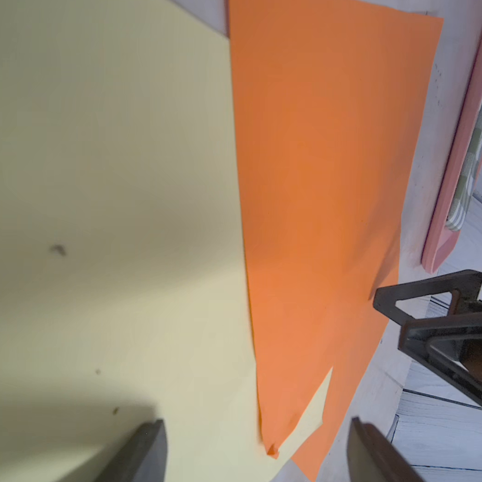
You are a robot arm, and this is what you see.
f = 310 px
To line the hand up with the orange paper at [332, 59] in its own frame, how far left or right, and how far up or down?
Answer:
It's 3.0 centimeters right and 9.7 centimeters up in the gripper's frame.
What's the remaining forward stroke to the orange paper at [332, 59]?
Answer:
Close to 6.8 centimeters.
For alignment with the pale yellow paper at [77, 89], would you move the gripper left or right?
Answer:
For the pale yellow paper at [77, 89], it's left.
